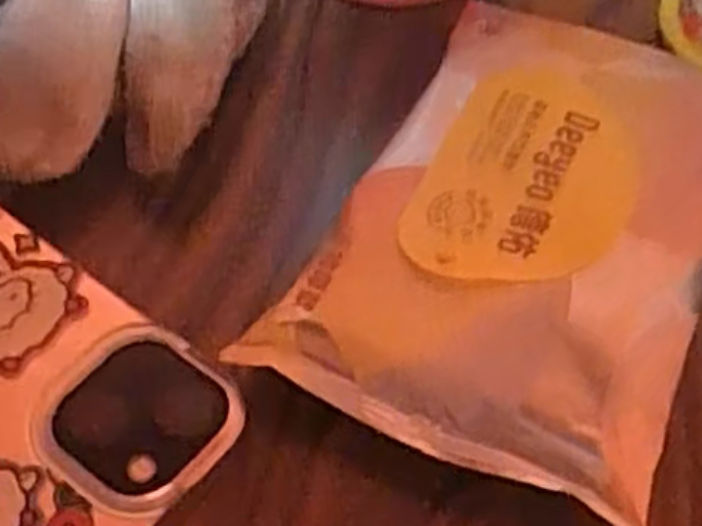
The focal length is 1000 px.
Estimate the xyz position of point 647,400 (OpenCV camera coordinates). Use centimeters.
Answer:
(6.0, 2.8, 20.2)

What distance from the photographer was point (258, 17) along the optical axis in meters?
0.264

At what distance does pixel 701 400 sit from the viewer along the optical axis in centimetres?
22.3

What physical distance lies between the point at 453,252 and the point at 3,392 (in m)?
0.097

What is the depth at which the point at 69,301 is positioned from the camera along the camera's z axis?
21.5 centimetres

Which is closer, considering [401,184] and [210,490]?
[210,490]

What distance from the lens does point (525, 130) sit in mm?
235

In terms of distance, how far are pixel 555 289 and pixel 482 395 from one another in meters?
0.028

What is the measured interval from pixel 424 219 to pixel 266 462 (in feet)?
0.207

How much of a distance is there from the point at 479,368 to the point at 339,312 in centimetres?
3.1

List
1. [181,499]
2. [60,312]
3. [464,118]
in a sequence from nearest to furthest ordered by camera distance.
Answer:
[181,499]
[60,312]
[464,118]

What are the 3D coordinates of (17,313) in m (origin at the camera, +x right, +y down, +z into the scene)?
(-0.071, 0.011, 0.214)

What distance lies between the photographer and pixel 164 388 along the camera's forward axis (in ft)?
0.677

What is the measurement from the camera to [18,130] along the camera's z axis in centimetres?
23.5

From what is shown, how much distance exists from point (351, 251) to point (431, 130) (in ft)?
0.135

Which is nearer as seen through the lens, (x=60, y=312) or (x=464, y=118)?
(x=60, y=312)

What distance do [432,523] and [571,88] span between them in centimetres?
10.8

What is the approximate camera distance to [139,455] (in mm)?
197

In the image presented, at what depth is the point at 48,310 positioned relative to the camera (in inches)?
8.41

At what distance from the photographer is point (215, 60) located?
0.807ft

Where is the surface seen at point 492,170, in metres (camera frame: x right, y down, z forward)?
(0.032, -0.021, 0.228)

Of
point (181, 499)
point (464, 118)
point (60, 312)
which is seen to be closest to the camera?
point (181, 499)

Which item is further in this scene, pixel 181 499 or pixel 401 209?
pixel 401 209
